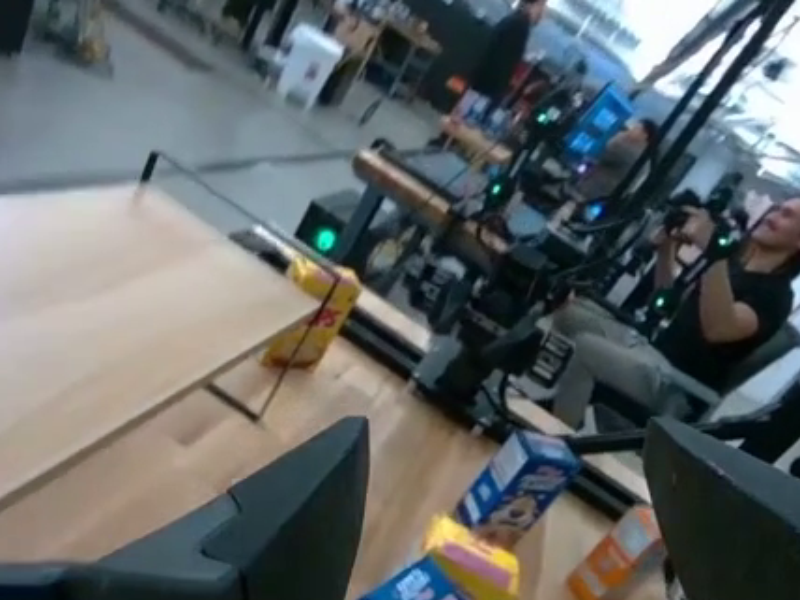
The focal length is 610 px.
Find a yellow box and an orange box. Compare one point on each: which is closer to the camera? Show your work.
Yellow box: pixel (316, 337), depth ≈ 69.9 cm
Orange box: pixel (625, 559), depth ≈ 62.4 cm
Comparison: 62.4 < 69.9
Closer: orange box
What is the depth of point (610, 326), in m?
2.45
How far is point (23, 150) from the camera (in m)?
2.41
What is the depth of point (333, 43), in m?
5.16
